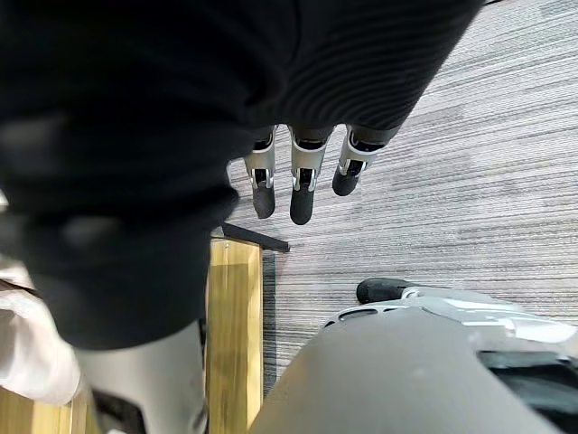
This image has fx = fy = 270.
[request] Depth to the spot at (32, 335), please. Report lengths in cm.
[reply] 26.0 cm
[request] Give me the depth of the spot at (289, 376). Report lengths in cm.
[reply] 10.7 cm
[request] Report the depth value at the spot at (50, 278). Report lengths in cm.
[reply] 4.5 cm
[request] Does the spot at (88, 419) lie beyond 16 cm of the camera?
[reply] yes
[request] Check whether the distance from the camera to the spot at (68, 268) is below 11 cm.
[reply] yes
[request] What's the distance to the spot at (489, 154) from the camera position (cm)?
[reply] 49.5 cm
